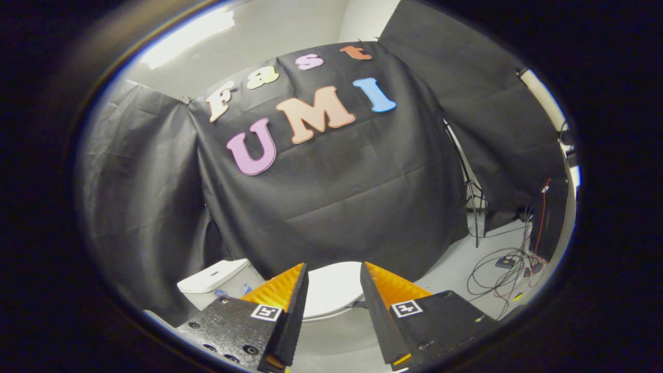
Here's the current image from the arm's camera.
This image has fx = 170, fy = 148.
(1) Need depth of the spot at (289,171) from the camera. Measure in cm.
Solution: 74.1 cm
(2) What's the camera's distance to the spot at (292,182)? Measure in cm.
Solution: 73.9 cm
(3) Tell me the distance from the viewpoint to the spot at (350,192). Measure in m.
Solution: 0.716 m
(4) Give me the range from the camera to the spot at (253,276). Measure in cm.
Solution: 39.4 cm
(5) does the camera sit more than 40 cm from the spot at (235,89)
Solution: Yes
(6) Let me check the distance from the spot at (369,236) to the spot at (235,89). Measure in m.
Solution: 1.345 m
